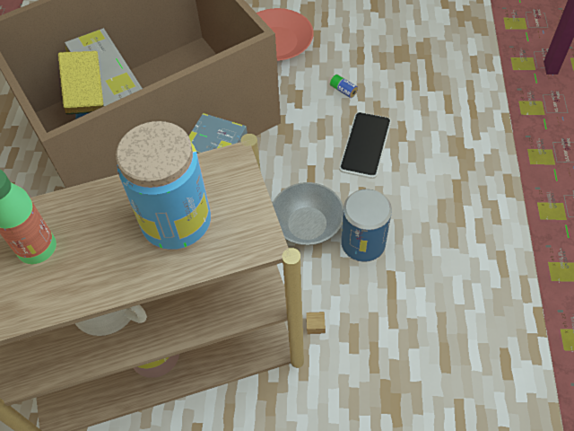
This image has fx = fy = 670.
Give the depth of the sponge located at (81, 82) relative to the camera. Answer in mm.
1109mm

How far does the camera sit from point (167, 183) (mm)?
640mm

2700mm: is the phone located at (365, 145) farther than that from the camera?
No

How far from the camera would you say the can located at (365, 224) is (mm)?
1000mm

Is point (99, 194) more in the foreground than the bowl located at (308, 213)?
Yes

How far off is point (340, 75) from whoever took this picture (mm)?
1319mm

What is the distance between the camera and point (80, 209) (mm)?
773mm

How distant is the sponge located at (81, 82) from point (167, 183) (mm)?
556mm

